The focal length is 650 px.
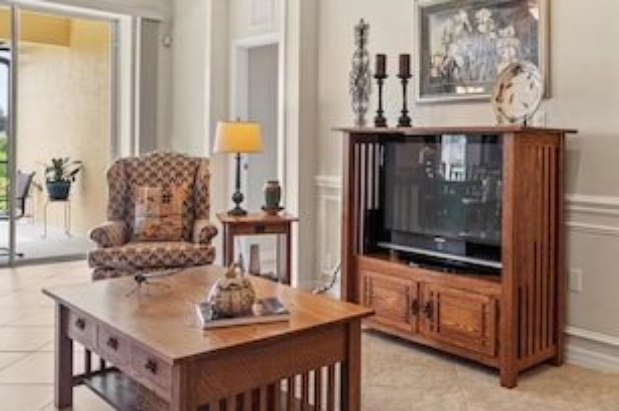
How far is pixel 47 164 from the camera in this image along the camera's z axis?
710cm

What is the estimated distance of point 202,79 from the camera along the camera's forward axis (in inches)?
260

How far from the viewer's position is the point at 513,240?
3138 millimetres

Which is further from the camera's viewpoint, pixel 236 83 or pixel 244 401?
pixel 236 83

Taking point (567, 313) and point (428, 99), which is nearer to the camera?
point (567, 313)

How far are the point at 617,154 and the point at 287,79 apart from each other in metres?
2.81

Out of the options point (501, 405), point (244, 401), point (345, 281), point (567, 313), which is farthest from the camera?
point (345, 281)

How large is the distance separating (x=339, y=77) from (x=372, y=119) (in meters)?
0.52

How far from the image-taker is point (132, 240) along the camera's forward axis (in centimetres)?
491

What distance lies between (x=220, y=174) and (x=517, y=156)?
3.97m

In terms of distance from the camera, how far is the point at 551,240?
11.1ft

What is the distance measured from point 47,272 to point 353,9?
12.1 feet

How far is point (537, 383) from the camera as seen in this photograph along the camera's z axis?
10.5 feet

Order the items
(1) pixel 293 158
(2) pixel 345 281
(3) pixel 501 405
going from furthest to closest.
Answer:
(1) pixel 293 158 > (2) pixel 345 281 > (3) pixel 501 405

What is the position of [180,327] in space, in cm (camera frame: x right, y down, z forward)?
(-45, 44, 242)

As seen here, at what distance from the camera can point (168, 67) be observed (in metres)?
7.09

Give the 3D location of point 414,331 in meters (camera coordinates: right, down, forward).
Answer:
(0.61, 0.72, 3.69)

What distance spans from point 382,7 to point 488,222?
2.04 meters

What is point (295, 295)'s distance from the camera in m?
2.87

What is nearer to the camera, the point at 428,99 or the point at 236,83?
the point at 428,99

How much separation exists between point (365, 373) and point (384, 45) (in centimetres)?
242

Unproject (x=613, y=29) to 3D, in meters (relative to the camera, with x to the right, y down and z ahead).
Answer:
(1.61, -0.94, 3.31)

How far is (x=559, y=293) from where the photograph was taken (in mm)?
3446
